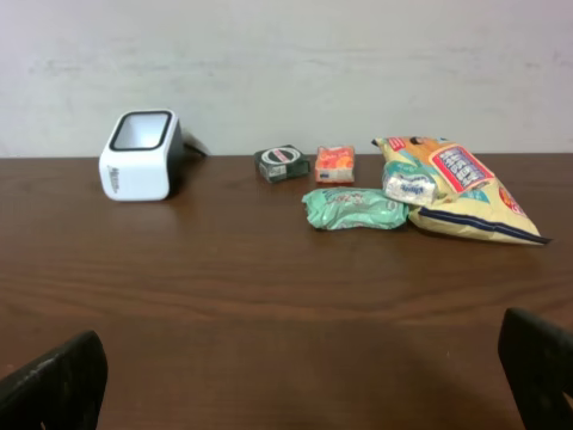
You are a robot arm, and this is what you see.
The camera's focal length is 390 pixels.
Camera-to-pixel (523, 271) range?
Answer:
About 14.1 in
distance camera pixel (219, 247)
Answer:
About 16.2 in
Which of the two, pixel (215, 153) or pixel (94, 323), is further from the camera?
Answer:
Pixel (215, 153)
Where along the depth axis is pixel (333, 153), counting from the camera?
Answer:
About 20.5 in
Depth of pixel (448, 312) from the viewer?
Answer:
About 12.6 in
